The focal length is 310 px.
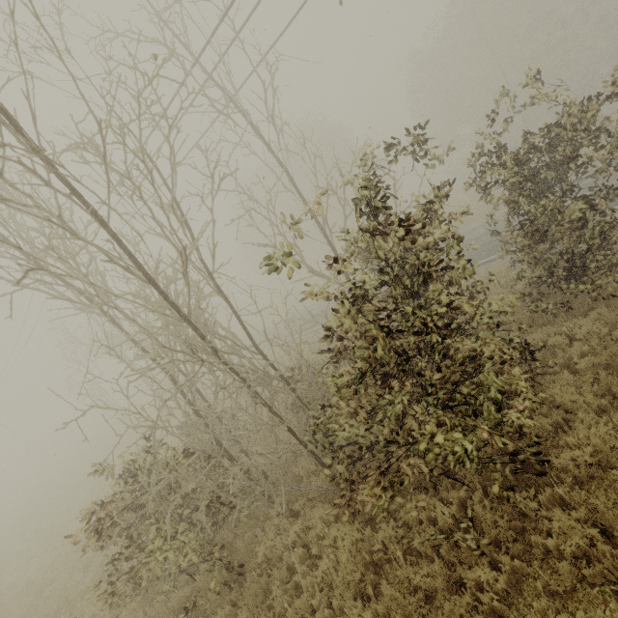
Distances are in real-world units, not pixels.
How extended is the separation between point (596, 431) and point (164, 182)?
28.7ft

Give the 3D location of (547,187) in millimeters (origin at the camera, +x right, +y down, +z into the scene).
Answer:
(5215, -2644, 6742)

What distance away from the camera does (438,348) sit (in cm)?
327

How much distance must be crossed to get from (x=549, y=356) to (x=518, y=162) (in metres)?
4.18

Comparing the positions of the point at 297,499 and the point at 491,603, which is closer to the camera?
the point at 491,603

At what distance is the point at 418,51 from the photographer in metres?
30.6

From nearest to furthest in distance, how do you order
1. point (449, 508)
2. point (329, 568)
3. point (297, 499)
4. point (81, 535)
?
point (449, 508)
point (329, 568)
point (297, 499)
point (81, 535)

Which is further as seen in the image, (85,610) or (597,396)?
(85,610)

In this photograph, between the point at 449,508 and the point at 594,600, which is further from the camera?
the point at 449,508

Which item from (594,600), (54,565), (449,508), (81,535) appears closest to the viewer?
(594,600)

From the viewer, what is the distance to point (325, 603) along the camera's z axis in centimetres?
523

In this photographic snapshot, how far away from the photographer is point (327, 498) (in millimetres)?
6918

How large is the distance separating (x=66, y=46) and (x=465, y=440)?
27.6 feet

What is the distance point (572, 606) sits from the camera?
3.72 metres

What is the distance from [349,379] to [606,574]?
12.6 feet

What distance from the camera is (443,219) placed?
4754 millimetres

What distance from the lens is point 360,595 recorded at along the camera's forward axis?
5156 mm

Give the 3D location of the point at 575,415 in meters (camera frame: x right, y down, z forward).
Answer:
(4.71, 1.89, 5.47)

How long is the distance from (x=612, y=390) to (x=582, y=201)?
3.71 meters

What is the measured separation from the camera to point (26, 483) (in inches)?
1207

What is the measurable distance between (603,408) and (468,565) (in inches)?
145

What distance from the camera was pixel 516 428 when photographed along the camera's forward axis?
437 centimetres
